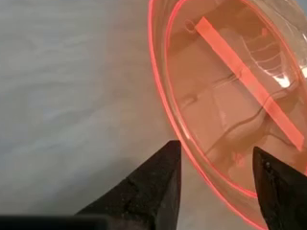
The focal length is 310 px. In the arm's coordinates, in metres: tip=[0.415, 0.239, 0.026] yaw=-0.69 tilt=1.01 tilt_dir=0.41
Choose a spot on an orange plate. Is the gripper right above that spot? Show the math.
Orange plate: pixel (248, 107)
Spot straight below the gripper: (173, 164)
Offset right in the image: about 0.049 m
Offset up in the image: about 0.041 m
Image right, in the arm's axes = (cos(yaw), sin(yaw)) = (cos(-0.69), sin(-0.69)) = (0.771, -0.637)
Image up, in the arm's axes = (-sin(yaw), cos(yaw)) = (0.637, 0.771)
Move = offset right * image right + offset up * image up = 0.049 * (0.771, -0.637) + 0.041 * (0.637, 0.771) = (0.064, 0.000) m
New position = tip + move = (0.415, 0.239) + (0.064, 0.000) = (0.479, 0.239) m
Distance to move = sqrt(0.064^2 + 0.000^2) = 0.064 m
Lined up (within 0.02 m)? 0.064 >= 0.02, so no
